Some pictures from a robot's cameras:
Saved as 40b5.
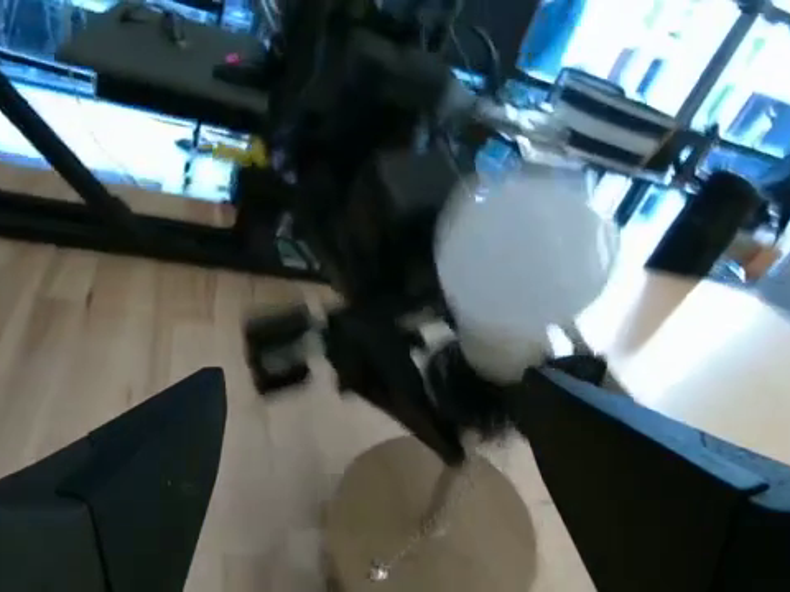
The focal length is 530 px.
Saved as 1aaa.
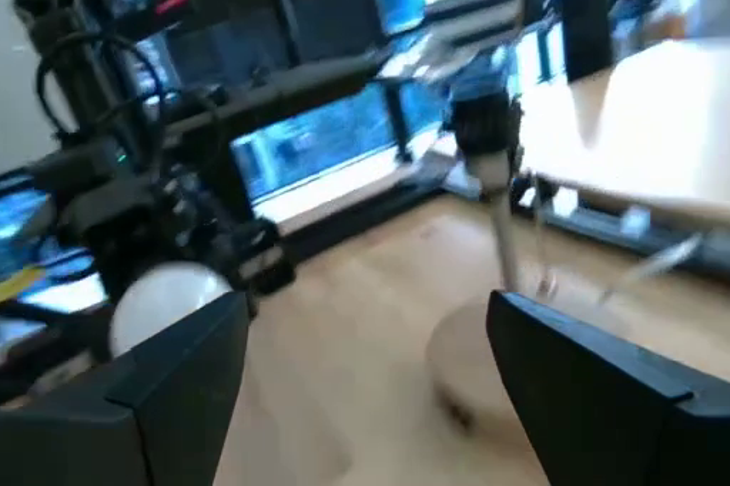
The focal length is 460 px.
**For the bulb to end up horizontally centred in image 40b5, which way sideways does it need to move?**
left

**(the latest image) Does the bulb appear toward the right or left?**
left

